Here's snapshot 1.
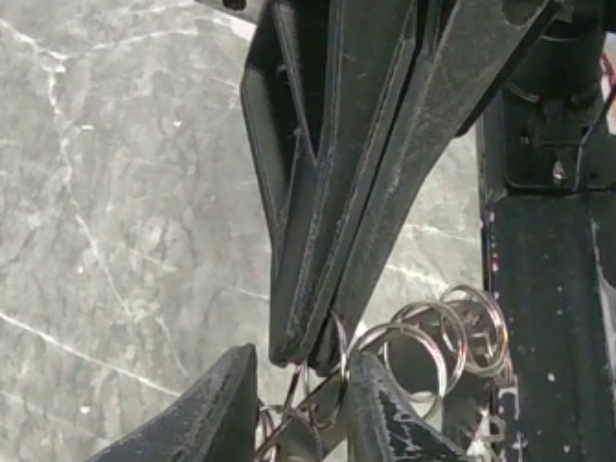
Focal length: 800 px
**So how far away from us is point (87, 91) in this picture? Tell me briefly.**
Roughly 24.1 inches from the viewpoint.

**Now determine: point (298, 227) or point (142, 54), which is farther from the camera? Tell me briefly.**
point (142, 54)

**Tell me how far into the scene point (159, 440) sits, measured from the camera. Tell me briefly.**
Point (159, 440) sits about 3.8 inches away.

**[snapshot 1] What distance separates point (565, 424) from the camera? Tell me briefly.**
Around 16.0 inches.

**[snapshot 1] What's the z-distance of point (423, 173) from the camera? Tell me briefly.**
Looks like 5.9 inches.

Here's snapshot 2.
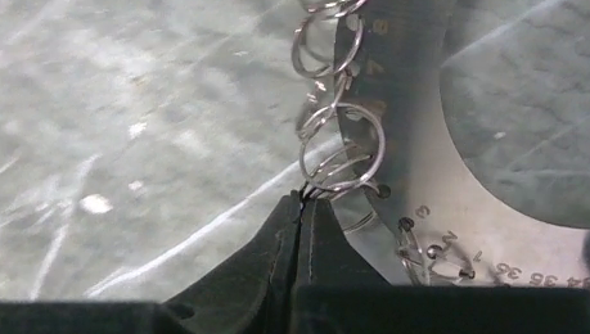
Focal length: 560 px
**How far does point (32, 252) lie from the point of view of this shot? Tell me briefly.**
It's about 7.4 inches away.

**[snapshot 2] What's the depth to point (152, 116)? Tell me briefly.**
Somewhere near 6.6 inches.

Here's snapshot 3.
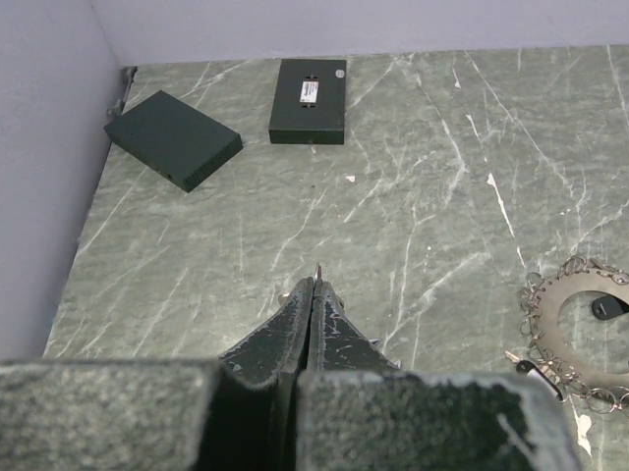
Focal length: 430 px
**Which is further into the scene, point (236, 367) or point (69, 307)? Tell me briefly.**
I think point (69, 307).

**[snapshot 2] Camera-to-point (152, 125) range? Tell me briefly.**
6.6 inches or so.

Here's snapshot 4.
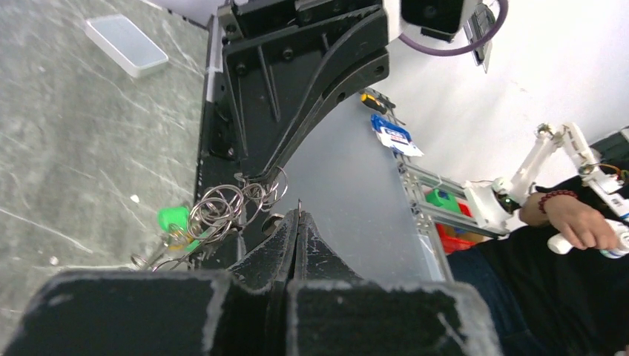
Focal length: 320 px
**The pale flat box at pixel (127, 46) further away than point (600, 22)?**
No

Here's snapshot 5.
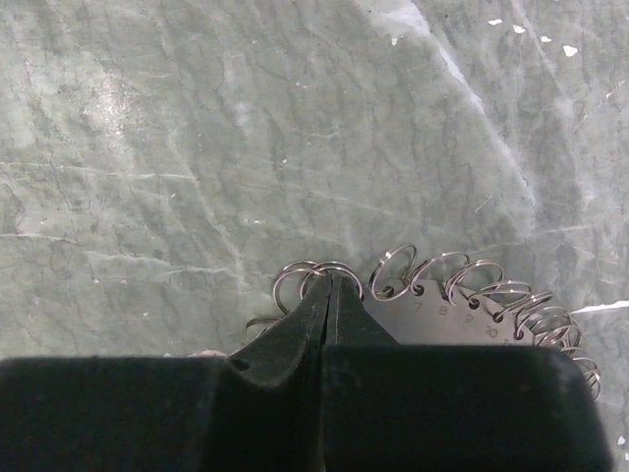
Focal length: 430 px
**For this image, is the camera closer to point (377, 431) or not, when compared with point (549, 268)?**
Yes

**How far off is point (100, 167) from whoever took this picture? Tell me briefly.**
That's 5.6 inches.

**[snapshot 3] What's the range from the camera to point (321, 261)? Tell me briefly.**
Approximately 18.6 inches.

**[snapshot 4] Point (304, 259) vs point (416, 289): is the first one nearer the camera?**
No

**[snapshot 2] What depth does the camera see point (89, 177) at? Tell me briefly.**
Looks like 6.9 inches.

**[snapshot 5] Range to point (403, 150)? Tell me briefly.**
5.8 inches from the camera.

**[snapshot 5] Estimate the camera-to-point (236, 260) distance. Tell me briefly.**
Somewhere near 6.0 inches.

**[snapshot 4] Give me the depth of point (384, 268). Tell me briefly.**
Its depth is about 23.8 inches.

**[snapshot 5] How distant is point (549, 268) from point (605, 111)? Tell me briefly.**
That's roughly 2.4 inches.

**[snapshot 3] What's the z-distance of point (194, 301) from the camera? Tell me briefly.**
17.8 inches, roughly.

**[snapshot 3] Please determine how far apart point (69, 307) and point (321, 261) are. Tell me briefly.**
Roughly 10.7 inches.

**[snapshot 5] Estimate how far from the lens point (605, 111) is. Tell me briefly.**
5.8 inches, roughly.

